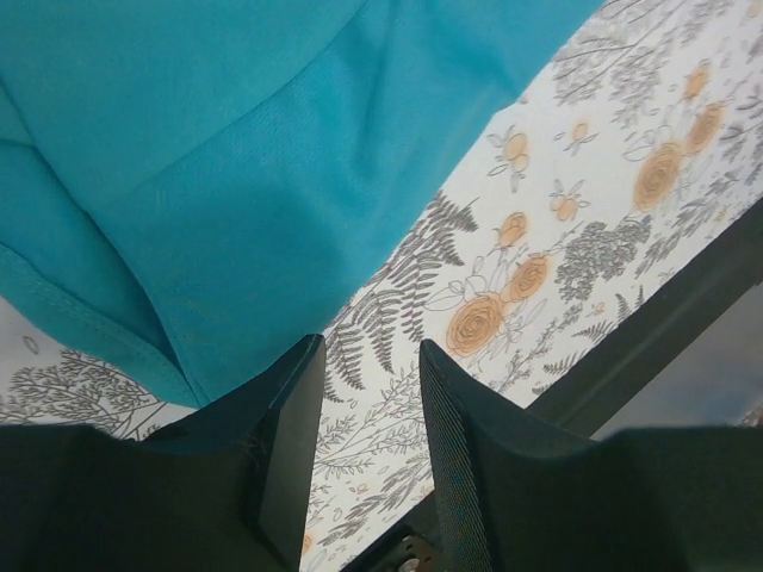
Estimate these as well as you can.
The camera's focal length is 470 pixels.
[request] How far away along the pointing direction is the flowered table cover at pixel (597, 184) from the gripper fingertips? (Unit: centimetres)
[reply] Around 12.8 cm to go.
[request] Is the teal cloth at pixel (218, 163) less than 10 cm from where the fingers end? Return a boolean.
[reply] true
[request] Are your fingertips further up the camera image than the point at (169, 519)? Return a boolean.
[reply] True.
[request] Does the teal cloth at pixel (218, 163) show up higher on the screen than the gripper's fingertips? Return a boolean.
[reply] True.
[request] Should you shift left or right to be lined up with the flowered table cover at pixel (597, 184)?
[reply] Pretty sure it's right.
